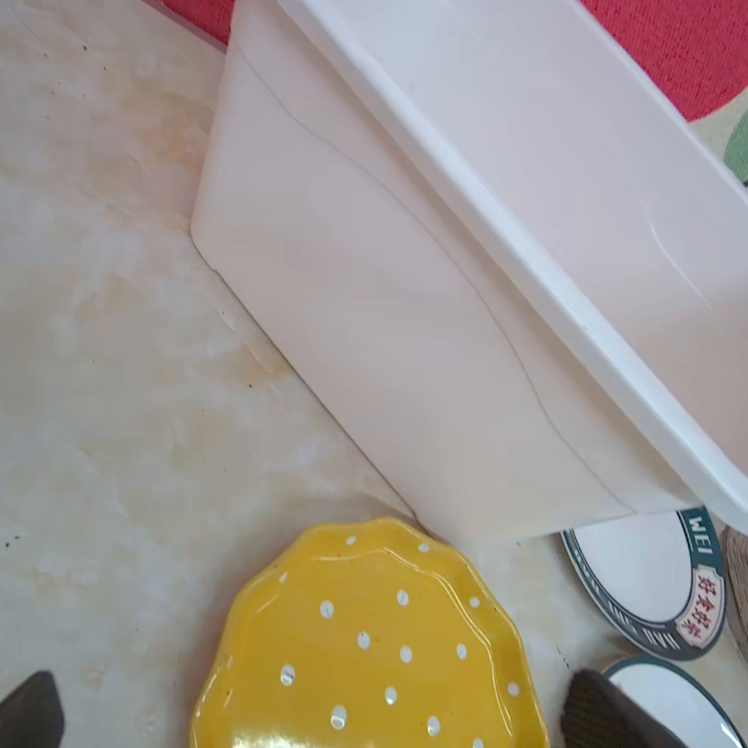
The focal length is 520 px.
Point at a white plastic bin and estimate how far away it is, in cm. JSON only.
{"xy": [540, 305], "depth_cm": 19.0}
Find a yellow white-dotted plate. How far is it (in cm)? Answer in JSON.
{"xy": [370, 741], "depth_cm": 26.4}
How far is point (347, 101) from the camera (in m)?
0.212
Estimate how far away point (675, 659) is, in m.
0.367
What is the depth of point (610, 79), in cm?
31.4
